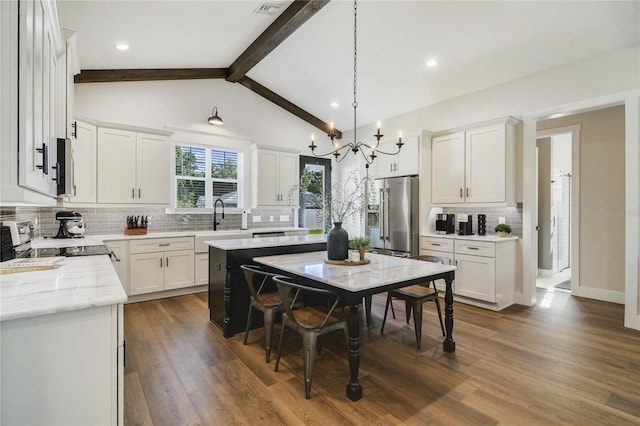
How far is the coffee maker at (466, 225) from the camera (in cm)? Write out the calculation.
Opposite edges: (465, 214), (465, 235)
Actual size ≈ 30.7 cm
Apparent size = 235 - 214 = 21 px
Focal length ≈ 310 px
Distance = focal length * actual size / apparent size = 310 * 30.7 / 21 = 453.2 cm
